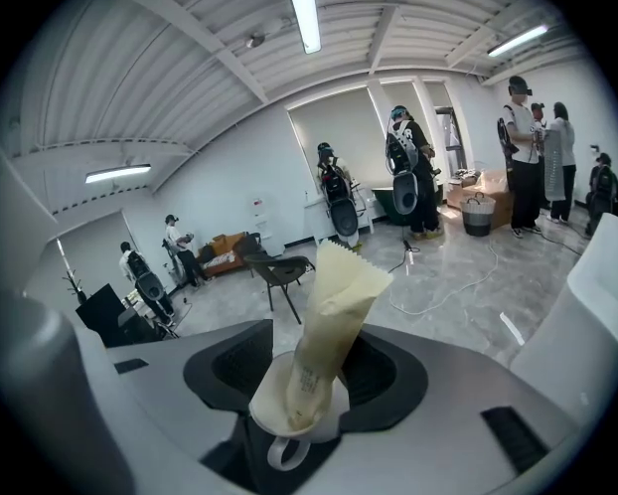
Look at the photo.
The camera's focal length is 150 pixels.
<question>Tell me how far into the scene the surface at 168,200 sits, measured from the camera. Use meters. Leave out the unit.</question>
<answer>2.936</answer>
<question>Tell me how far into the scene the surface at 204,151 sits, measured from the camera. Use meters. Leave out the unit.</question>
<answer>2.471</answer>
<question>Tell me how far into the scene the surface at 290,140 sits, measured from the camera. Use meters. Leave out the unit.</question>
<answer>2.356</answer>
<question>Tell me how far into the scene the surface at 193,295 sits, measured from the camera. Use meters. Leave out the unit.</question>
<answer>2.509</answer>
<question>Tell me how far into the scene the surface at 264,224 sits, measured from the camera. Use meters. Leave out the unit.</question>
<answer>2.688</answer>
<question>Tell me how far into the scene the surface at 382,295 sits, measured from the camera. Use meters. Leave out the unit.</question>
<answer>1.198</answer>
